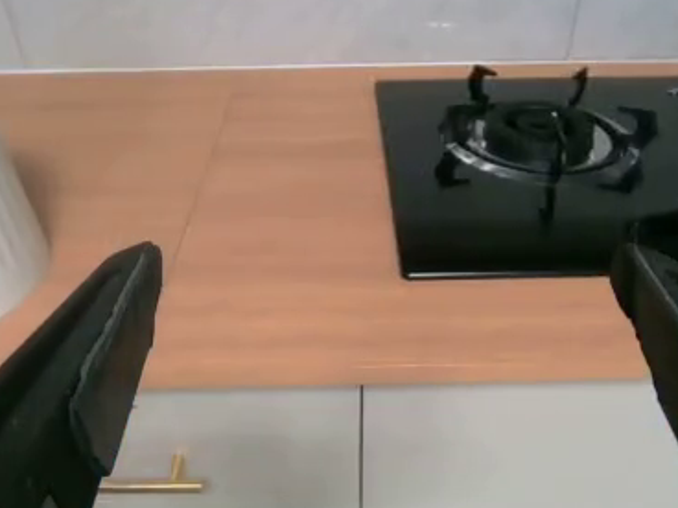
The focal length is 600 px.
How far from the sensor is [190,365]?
42.9 centimetres

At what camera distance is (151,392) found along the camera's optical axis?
1.474ft

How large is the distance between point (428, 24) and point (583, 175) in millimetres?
361

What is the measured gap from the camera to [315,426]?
0.49 m

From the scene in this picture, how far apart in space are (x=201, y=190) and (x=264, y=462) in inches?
10.15

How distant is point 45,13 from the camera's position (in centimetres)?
81.8

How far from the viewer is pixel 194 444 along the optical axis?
0.50 m

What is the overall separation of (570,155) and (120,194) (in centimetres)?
43.6

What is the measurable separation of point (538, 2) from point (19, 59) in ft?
2.35

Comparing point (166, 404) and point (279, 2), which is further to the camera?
point (279, 2)

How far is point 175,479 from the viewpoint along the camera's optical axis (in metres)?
0.54

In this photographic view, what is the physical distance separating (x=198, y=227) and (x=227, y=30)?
40.1cm

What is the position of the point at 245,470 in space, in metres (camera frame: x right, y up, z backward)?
(-0.083, -0.194, -0.538)

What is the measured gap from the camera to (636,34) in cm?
83.9

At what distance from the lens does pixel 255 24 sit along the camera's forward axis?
0.82 metres

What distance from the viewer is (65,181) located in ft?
2.00

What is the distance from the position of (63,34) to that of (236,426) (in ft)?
2.07

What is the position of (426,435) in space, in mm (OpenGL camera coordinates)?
(72, -150, -496)

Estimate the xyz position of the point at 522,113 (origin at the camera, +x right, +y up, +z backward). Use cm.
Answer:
(19.0, 14.6, -63.2)

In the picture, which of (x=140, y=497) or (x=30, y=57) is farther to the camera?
(x=30, y=57)
